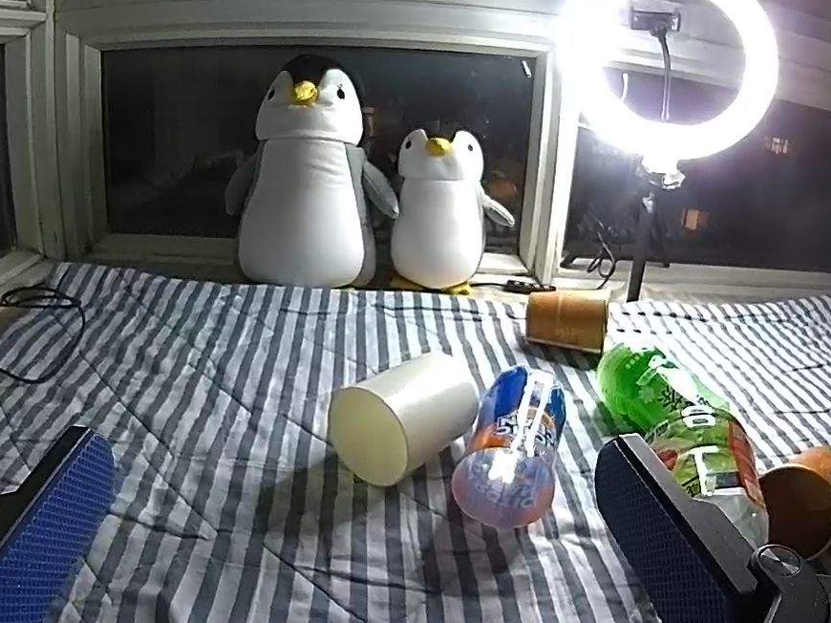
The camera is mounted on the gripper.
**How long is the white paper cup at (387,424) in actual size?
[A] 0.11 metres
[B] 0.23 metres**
A

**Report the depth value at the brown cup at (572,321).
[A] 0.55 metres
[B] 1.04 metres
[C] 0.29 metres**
A

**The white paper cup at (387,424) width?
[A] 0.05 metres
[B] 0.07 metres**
B

